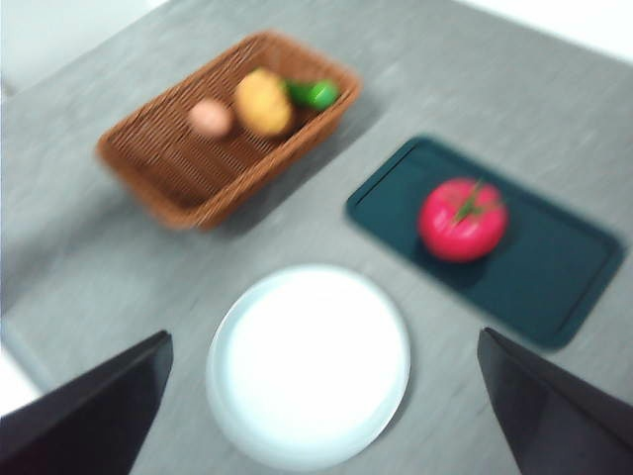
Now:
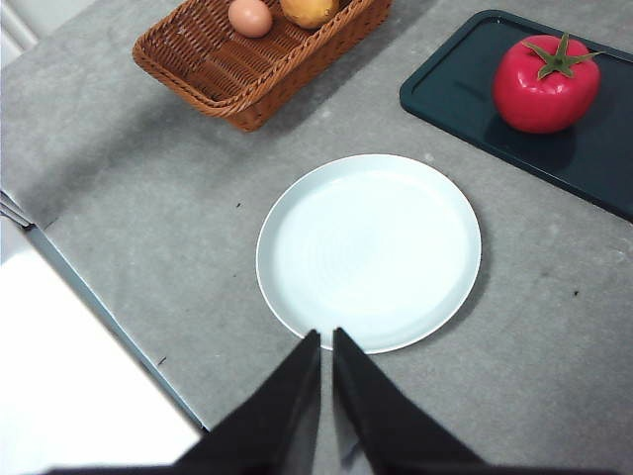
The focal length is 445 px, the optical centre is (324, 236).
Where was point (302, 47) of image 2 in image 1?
[259, 165]
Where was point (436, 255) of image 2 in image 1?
[370, 368]
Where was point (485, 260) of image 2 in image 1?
[411, 375]
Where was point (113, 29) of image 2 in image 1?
[73, 105]
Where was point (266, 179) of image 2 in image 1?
[221, 280]
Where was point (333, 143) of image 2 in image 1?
[284, 249]
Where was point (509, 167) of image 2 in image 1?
[434, 286]
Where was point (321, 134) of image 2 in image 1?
[274, 238]
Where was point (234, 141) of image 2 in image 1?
[192, 238]
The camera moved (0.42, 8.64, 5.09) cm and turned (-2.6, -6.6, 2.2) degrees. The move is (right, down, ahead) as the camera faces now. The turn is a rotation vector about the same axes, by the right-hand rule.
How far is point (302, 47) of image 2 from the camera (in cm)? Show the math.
In image 1: (259, 165)
Lens distortion: small
With the camera's turn undone = (259, 165) rotated by (2.6, 6.6, -2.2) degrees = (307, 147)
Disparity in y = 147 − 47 = 100 px
Pixels from centre = 147 − 236 = -89 px
Depth = (focal length × move down − pixels from centre × move ahead) ÷ disparity = (445 × 8.64 − (-89) × 5.09) ÷ 100 = (3844.8 − (-453.01)) ÷ 100 = 4297.81 ÷ 100 = 43.0 cm
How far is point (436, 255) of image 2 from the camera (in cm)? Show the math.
In image 1: (370, 368)
Lens distortion: small
With the camera's turn undone = (370, 368) rotated by (2.6, 6.6, -2.2) degrees = (426, 346)
Disparity in y = 346 − 255 = 91 px
Pixels from centre = 346 − 236 = 110 px
Depth = (focal length × move down − pixels from centre × move ahead) ÷ disparity = (445 × 8.64 − 110 × 5.09) ÷ 91 = (3844.8 − 559.9) ÷ 91 = 3284.9 ÷ 91 = 36.1 cm
